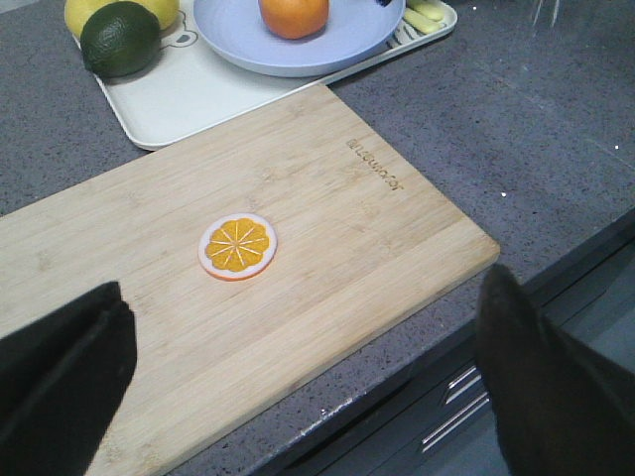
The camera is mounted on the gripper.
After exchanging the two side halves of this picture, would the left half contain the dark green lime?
no

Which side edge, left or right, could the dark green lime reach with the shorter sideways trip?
left

